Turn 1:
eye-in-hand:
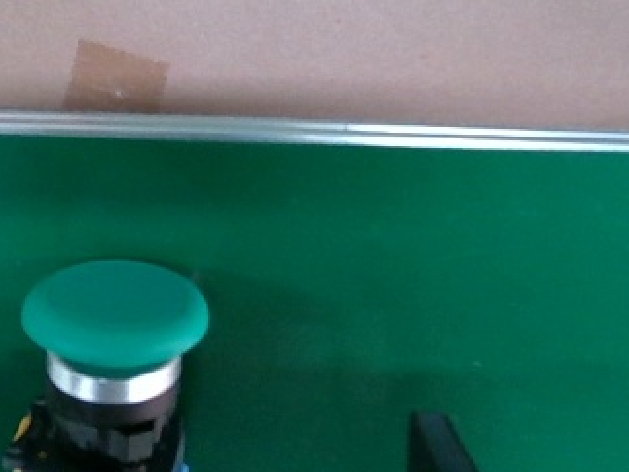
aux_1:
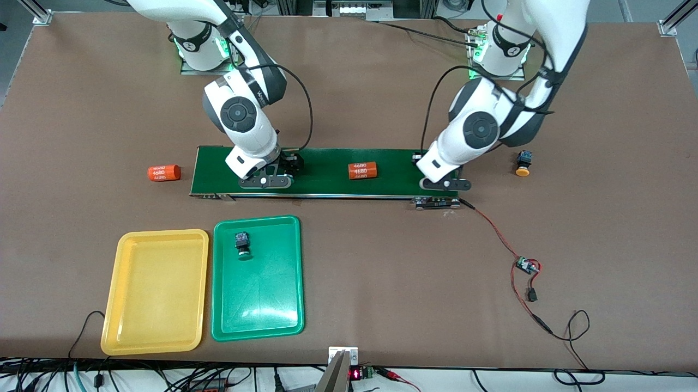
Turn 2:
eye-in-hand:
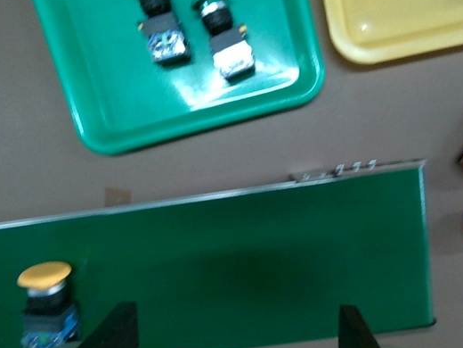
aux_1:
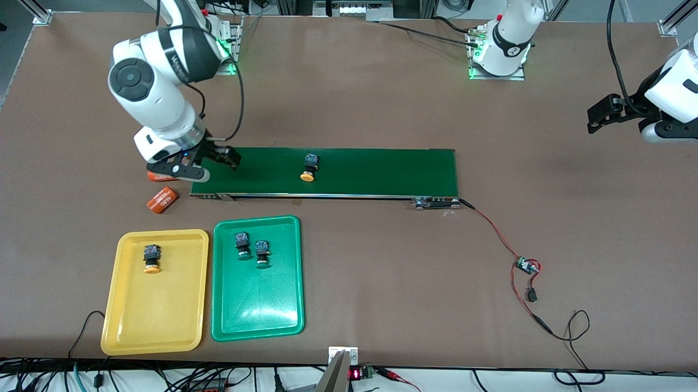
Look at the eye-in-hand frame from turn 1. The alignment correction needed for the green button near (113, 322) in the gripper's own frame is 0.6 inches left and 1.0 inches up.
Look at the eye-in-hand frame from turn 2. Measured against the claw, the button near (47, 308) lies left.
